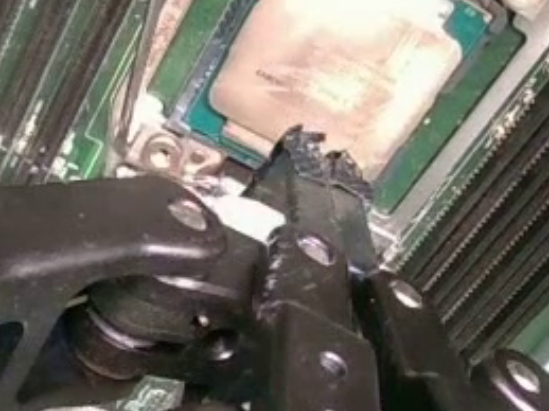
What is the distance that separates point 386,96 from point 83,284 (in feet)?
0.34

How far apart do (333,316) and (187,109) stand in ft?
0.30

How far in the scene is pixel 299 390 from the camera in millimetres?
83

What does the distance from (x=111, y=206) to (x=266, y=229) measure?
3.2 centimetres

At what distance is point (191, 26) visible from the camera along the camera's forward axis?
180 millimetres

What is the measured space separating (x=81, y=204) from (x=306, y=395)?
1.49 inches

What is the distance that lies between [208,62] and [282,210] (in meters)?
0.05

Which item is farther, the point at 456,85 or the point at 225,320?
the point at 456,85

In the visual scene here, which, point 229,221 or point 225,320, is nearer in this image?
point 225,320

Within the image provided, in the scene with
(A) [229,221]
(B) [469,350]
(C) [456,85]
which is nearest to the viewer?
(A) [229,221]

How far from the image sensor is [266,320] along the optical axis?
97 mm

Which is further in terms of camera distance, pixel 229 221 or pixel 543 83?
pixel 543 83

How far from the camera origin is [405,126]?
0.606ft

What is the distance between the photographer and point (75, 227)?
0.316ft

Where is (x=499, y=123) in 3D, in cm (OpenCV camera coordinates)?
(5.1, -1.8, 19.4)

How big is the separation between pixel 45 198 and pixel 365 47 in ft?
0.31

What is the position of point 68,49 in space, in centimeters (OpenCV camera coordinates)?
(-4.4, -3.3, 18.2)

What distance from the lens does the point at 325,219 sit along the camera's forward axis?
0.14m

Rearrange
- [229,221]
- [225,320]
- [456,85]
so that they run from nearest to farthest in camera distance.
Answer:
[225,320] → [229,221] → [456,85]

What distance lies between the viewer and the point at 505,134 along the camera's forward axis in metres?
0.20

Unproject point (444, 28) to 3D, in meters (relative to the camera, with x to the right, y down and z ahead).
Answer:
(0.035, -0.036, 0.175)

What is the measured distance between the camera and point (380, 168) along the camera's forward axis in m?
0.19

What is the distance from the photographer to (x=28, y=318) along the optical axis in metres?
0.09
